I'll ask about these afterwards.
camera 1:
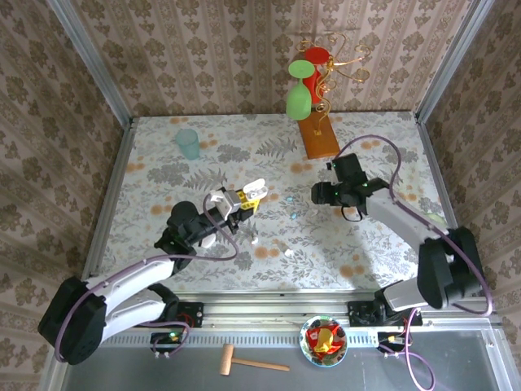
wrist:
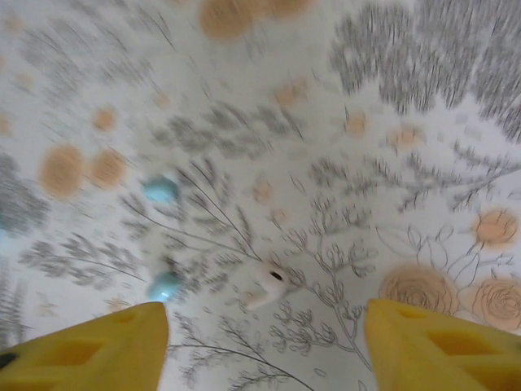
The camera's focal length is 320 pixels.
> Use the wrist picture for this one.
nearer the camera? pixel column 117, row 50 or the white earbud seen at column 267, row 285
the white earbud seen at column 267, row 285
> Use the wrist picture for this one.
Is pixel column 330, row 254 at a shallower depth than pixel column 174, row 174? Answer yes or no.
yes
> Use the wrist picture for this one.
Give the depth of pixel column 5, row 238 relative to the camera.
roughly 25.0 cm
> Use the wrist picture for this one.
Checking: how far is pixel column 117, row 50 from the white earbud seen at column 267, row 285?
roughly 20.6 cm
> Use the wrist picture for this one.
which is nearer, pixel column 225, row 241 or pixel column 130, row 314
pixel column 130, row 314
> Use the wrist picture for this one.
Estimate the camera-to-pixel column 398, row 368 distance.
roughly 7.3 cm
